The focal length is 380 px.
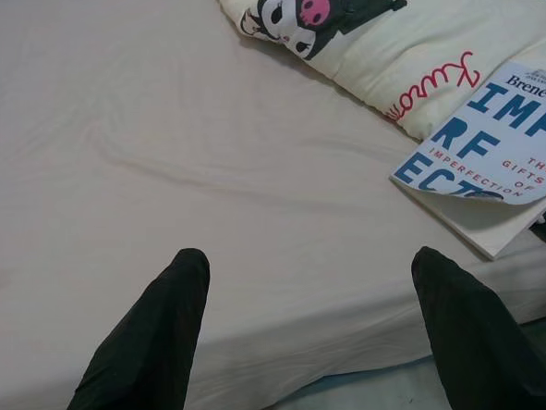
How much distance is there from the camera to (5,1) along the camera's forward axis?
0.786m

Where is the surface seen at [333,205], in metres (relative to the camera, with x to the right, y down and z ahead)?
(0.070, 0.000, 0.439)

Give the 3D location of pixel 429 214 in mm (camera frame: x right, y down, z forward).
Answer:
(177, 11, 423)

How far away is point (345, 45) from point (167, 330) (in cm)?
51.0

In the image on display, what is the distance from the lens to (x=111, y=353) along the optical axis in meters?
0.067

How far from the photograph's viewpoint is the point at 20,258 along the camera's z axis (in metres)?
0.419

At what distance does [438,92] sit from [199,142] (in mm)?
312

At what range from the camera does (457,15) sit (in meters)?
0.468

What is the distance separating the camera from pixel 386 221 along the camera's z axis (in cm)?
42.2

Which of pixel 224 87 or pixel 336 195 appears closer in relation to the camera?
pixel 336 195

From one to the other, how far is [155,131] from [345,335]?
1.185 ft

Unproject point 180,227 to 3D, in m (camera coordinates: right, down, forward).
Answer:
(-0.105, 0.025, 0.434)

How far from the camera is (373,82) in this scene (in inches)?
19.82

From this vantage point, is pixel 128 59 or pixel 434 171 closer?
pixel 434 171

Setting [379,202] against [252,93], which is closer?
[379,202]

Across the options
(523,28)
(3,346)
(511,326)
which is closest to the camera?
(511,326)

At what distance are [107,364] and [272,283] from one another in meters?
0.331

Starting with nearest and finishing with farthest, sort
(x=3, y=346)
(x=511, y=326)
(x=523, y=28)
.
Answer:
(x=511, y=326), (x=3, y=346), (x=523, y=28)

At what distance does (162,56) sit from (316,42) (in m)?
0.267

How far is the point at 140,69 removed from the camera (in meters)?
0.613

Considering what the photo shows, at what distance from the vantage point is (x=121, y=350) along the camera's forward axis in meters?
0.067

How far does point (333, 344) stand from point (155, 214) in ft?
0.823

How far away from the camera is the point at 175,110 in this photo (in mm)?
550
